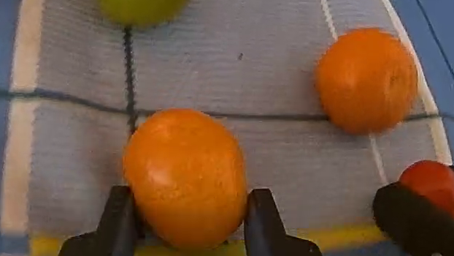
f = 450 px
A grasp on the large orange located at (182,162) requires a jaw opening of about 2.9 centimetres.
